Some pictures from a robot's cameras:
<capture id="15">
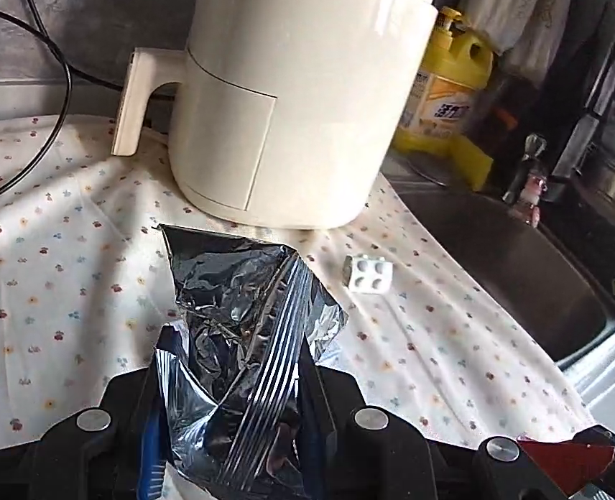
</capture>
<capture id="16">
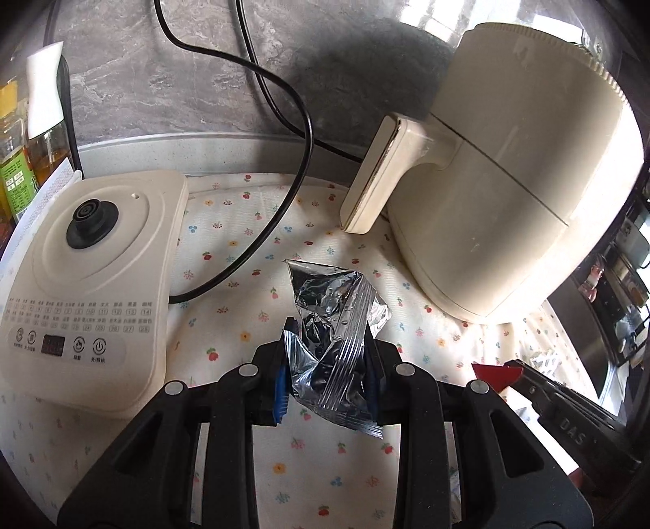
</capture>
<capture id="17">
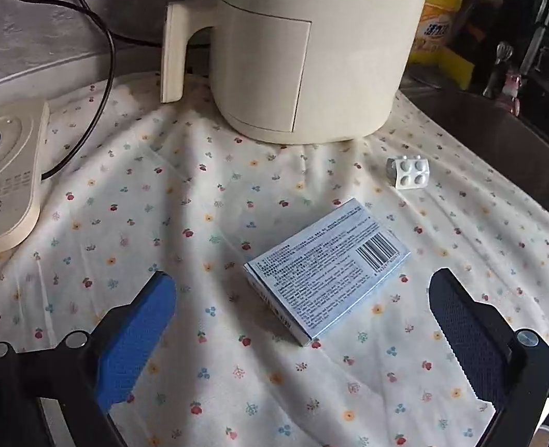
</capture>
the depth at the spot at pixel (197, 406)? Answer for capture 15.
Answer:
96 millimetres
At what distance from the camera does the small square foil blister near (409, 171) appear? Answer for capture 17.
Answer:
294 millimetres
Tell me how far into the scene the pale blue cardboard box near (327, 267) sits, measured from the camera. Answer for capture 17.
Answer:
207 millimetres
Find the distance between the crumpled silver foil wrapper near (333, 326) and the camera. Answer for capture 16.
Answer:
104 millimetres
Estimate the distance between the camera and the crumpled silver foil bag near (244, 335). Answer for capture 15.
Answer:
107 millimetres
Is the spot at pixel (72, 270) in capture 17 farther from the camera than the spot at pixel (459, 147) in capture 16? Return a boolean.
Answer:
true
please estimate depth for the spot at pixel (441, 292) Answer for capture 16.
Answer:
196 millimetres
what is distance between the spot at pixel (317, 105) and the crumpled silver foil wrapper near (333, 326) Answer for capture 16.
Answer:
258 millimetres
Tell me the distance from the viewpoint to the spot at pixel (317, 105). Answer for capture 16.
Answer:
254 millimetres
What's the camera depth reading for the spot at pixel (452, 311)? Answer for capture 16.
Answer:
196 millimetres
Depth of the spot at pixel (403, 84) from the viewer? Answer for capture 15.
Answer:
373 millimetres
